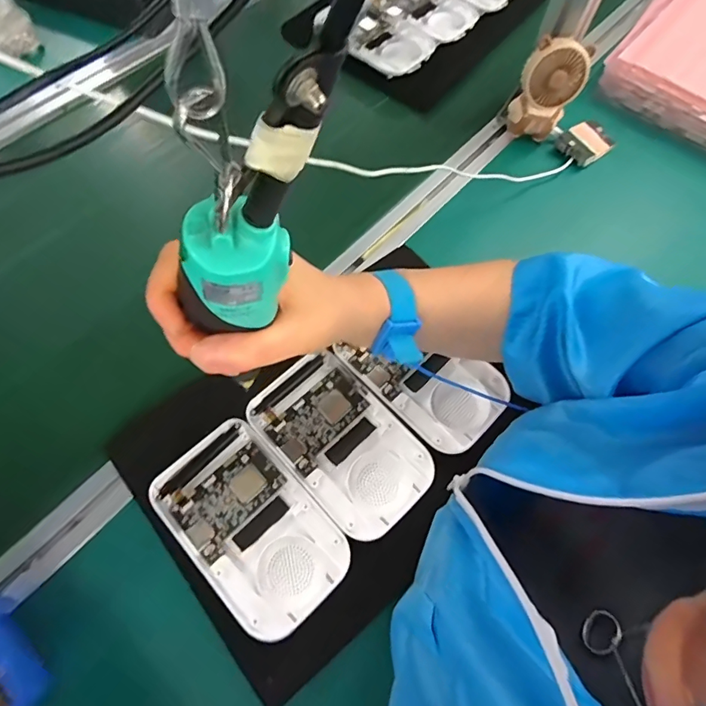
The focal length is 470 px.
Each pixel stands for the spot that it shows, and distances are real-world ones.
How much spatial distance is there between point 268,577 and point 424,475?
14.7 cm

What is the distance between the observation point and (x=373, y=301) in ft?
0.981

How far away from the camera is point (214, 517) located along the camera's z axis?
1.231 feet

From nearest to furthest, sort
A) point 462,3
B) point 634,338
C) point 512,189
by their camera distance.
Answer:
point 634,338 → point 512,189 → point 462,3

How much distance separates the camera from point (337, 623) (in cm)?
35.2

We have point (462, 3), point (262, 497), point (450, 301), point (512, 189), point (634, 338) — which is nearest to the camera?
point (634, 338)

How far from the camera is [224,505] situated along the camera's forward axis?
380mm

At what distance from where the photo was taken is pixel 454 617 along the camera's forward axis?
0.781 feet

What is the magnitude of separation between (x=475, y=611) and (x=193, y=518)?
23.8cm

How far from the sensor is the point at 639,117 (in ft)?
1.942

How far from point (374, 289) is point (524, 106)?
39.2 cm

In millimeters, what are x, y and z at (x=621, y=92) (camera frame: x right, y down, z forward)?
(343, -332, 595)

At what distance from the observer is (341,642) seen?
0.351m

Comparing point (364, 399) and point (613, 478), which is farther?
point (364, 399)

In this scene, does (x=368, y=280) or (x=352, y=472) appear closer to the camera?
(x=368, y=280)

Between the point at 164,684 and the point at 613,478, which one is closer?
the point at 613,478

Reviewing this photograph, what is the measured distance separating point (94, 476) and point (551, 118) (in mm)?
620

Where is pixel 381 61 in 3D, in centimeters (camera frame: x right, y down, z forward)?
(3.7, -37.9, 60.6)

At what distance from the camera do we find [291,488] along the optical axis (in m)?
0.387

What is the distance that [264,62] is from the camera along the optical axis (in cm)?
81.4

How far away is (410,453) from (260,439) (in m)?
0.129

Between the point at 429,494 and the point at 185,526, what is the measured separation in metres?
0.198

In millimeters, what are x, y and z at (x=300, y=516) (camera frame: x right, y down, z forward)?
(-42, 132, 378)
